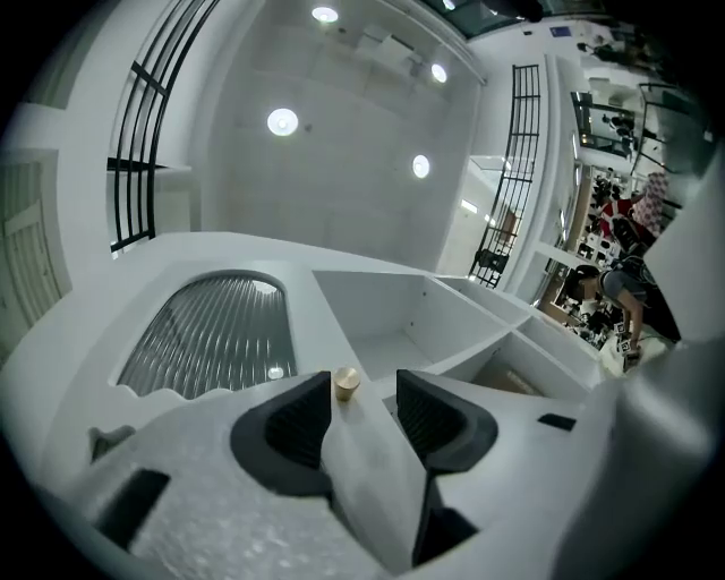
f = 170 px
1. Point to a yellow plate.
I can't tell, because I don't see any yellow plate.
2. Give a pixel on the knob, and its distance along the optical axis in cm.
(346,384), 10.6 cm
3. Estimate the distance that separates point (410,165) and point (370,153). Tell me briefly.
approx 121.8 cm
